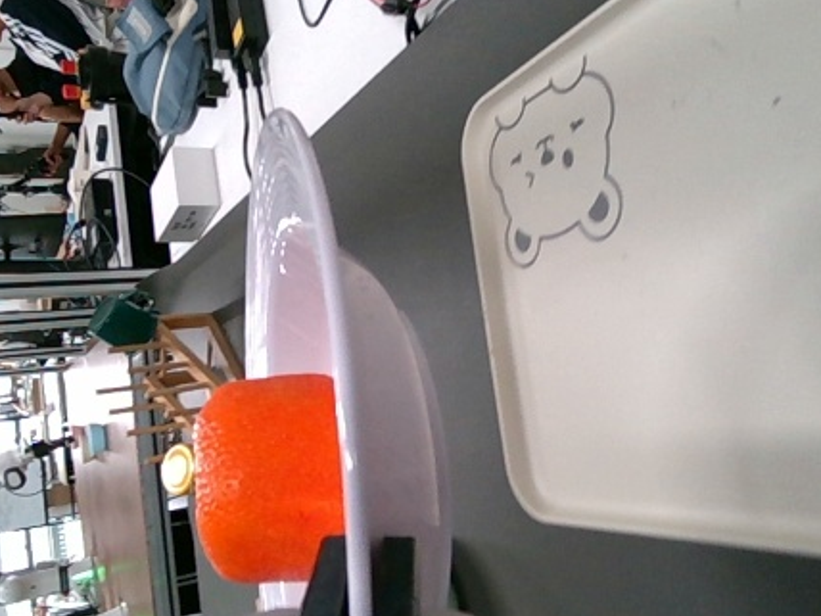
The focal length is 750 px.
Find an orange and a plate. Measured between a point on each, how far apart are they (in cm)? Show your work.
Orange: pixel (267, 455), depth ≈ 20.9 cm
Plate: pixel (399, 494), depth ≈ 15.2 cm
Difference across the image ≈ 3.7 cm
Depth difference = 20.9 - 15.2 = 5.7 cm
Total distance = √(difference across the image² + depth difference²) = √(3.7² + 5.7²) = 6.8 cm
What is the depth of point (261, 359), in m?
0.29
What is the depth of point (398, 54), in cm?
60.9
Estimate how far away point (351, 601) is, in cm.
13.3
